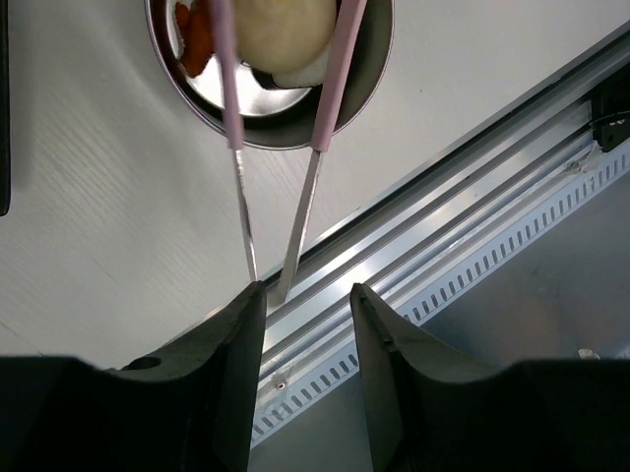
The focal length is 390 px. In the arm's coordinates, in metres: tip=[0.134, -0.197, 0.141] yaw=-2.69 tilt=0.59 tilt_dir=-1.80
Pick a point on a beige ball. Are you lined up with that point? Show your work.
Beige ball: at (283, 34)
Where the gripper would land: (239, 196)
Offset right in the picture ≈ 0.010 m
Offset up in the picture ≈ 0.092 m
Picture right, in the arm's axes = (cos(yaw), sin(yaw)) = (cos(-2.69), sin(-2.69)) = (-0.900, -0.436)
Picture up, in the arm's axes = (-sin(yaw), cos(yaw)) = (0.436, -0.900)
Move = offset right * picture right + offset up * picture up = 0.010 * (-0.900, -0.436) + 0.092 * (0.436, -0.900) = (0.031, -0.087) m
Goal = tip + move = (0.134, -0.197) + (0.031, -0.087) = (0.165, -0.284) m
Distance to move = sqrt(0.031^2 + (-0.087)^2) = 0.092 m
Lined up (within 0.02 m)? 0.092 >= 0.02, so no
